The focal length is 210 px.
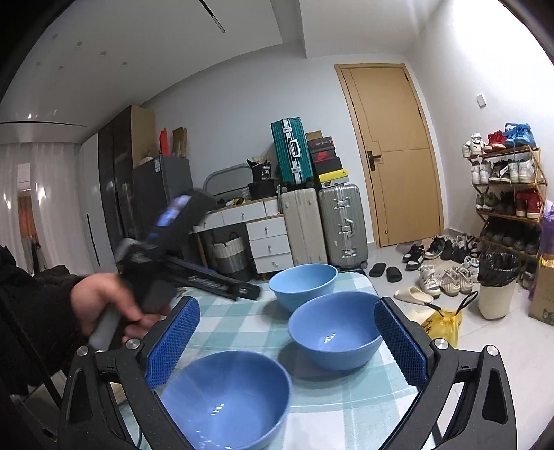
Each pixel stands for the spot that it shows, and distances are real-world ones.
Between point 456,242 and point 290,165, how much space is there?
1665 millimetres

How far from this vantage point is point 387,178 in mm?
2057

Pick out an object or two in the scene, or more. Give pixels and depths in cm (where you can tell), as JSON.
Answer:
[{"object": "teal checked table", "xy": [346, 391], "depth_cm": 25.2}, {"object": "shoe rack", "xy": [506, 194]}, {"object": "yellow bag", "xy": [440, 322], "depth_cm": 62.1}, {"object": "bin", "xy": [495, 291]}, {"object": "door", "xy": [391, 156], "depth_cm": 199.5}]

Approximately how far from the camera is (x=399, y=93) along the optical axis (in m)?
1.792

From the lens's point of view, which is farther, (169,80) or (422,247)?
(169,80)

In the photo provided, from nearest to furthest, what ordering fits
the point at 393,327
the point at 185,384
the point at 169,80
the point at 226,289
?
the point at 393,327 < the point at 226,289 < the point at 185,384 < the point at 169,80

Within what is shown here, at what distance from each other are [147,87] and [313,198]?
257.6cm

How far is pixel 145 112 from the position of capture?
2.020 meters

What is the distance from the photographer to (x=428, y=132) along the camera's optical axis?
184.5 cm

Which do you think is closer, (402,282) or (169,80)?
(402,282)

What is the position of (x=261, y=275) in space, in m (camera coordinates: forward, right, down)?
(2.004, -0.245, 0.341)

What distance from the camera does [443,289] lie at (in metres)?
1.060

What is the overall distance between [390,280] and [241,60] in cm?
290.7

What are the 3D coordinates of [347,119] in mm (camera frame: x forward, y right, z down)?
(1972, 652, -1292)

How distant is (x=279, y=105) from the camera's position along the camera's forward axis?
6.641 ft

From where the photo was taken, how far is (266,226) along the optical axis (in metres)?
1.839

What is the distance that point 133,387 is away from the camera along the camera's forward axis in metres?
0.043

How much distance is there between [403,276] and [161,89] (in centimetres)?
352.9
